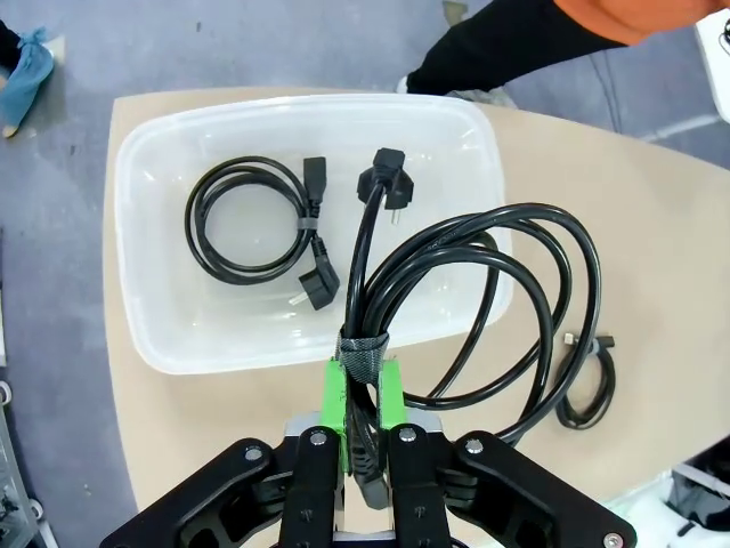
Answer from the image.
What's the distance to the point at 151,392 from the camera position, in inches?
About 15.9 inches
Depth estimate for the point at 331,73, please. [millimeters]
About 1291 millimeters
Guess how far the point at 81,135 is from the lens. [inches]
About 44.5 inches
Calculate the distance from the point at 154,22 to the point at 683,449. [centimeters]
About 197.0 centimeters
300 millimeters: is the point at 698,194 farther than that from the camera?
Yes
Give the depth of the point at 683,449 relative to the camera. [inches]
About 23.4 inches
